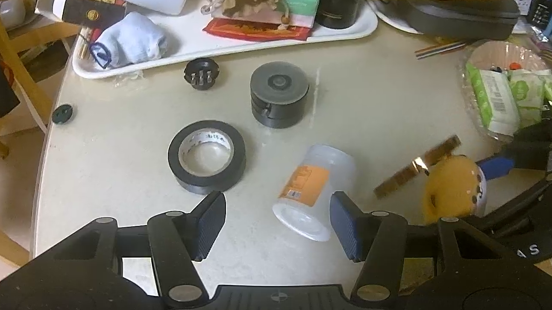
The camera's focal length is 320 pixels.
> Which one is less deep in the scene, the black tape roll at x=196, y=133 or the orange label?
orange label
> How far is the white tray at x=189, y=43 from me, looking through this camera in centimetres? Number only.
39
> Does the orange label surpass 5 centimetres in width? Write 1 for yes and 0 for no.
0
> distance the orange label at x=306, y=184 and the black tape roll at x=196, y=133
I need it in centimetres. Number only.
13
